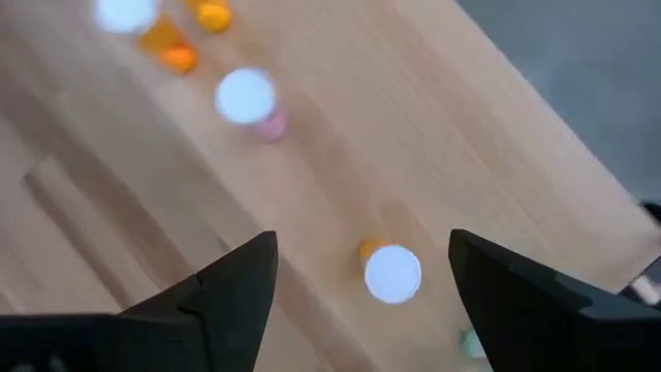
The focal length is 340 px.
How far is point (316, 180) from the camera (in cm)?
21.6
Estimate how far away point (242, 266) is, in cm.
7.7
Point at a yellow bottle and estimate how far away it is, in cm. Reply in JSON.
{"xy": [127, 17], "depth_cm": 16.1}
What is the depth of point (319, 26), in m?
0.22
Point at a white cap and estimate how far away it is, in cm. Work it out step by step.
Location: (394, 272)
Edge pixels: (367, 261), (418, 286)
Size in pixels = √((418 - 367)² + (286 - 261)²) = 57 px
Actual size ≈ 2.5 cm
Distance from the camera = focal length × actual size / size in pixels = 340 × 2.5 / 57 = 14.9 cm
